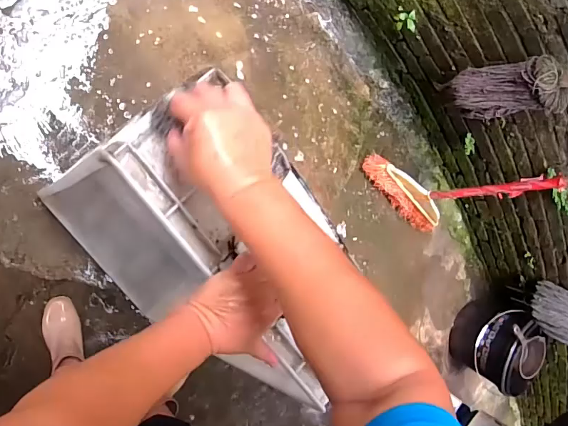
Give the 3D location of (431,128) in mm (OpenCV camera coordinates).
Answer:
(510, -278, 1409)

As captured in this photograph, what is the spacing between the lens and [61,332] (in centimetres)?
94.3

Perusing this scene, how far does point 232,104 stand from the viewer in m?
0.40

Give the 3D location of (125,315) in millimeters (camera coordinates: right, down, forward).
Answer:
(-406, 270, 1068)

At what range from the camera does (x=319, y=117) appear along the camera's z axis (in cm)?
132.0

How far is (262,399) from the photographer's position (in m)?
1.29

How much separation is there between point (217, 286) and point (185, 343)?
7.3 centimetres

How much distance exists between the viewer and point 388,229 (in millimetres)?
1480

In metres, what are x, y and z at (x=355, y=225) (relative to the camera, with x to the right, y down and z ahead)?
(0.232, 0.037, 1.401)

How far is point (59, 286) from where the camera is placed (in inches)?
38.48

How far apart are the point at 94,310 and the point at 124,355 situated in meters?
0.79

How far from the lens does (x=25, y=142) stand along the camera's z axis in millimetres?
913

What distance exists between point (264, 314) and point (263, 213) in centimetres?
14.0

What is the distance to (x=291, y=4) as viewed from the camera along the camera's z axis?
123.4 cm

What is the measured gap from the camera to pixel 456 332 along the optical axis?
67.47 inches
